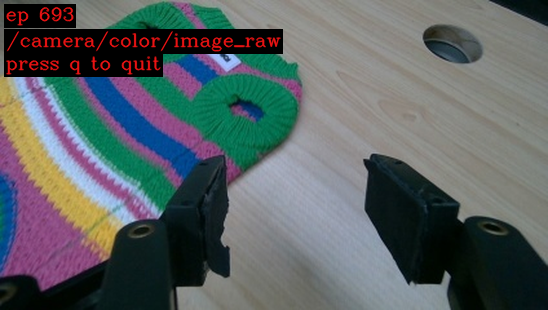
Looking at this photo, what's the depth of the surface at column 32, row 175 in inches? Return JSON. {"result_in": 6.3}
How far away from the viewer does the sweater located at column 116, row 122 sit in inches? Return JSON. {"result_in": 7.1}
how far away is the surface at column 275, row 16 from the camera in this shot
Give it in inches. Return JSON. {"result_in": 9.8}
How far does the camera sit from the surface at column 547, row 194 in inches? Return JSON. {"result_in": 6.9}
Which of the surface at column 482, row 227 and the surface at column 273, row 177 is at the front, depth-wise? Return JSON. {"result": "surface at column 482, row 227"}
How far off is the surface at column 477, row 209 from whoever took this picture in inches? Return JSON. {"result_in": 6.6}
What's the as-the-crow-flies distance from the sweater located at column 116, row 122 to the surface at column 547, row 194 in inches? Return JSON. {"result_in": 10.8}
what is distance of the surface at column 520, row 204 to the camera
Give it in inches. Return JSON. {"result_in": 6.7}
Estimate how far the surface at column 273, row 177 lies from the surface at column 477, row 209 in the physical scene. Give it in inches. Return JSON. {"result_in": 4.9}
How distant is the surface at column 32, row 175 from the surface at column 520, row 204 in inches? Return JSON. {"result_in": 11.4}
